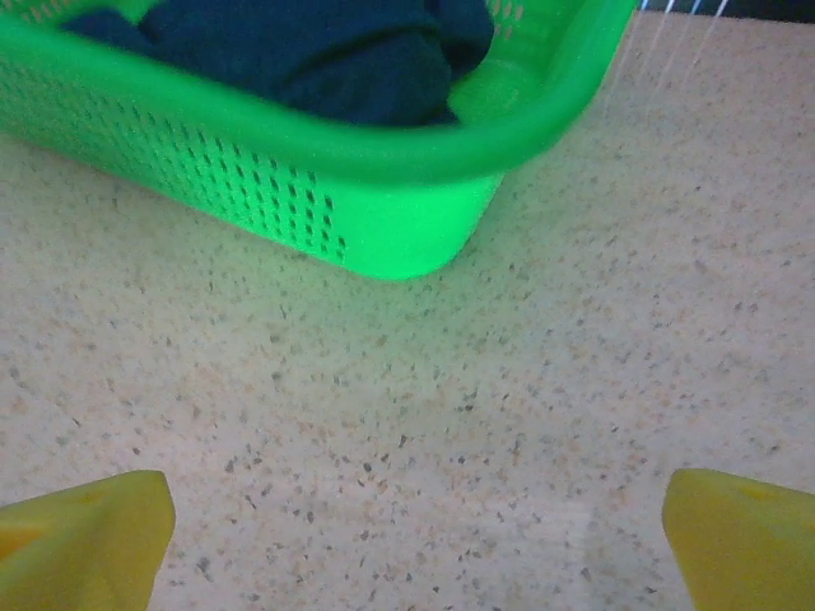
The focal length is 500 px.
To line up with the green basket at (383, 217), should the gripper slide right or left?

Left.

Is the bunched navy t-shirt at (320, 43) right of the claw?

Nope.

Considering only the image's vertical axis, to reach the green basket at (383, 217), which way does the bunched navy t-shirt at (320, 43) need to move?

Down.

